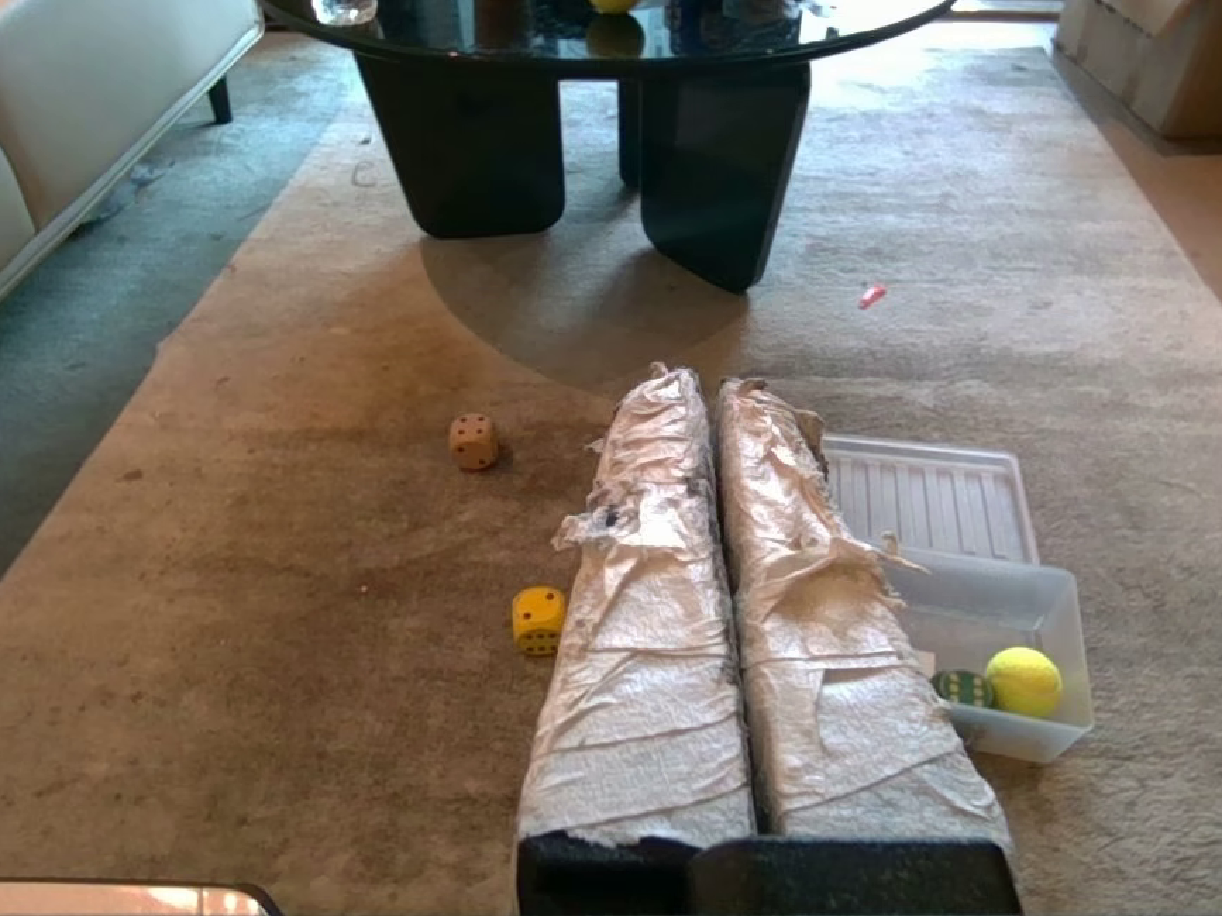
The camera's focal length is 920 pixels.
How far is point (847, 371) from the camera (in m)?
1.210
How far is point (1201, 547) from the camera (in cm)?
99.4
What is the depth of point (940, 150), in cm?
167.5
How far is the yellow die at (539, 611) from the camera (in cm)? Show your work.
Actual span ≈ 6.6 cm
Endpoints: (539, 586), (539, 655)
Span in pixels = 655 − 586 = 69 px
Depth = focal length × actual span / span in pixels = 920 × 6.6 / 69 = 88.0 cm
